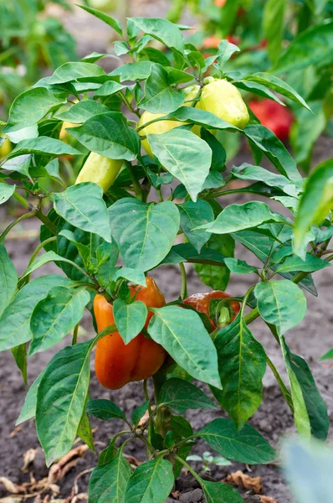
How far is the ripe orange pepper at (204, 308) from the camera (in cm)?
124.7
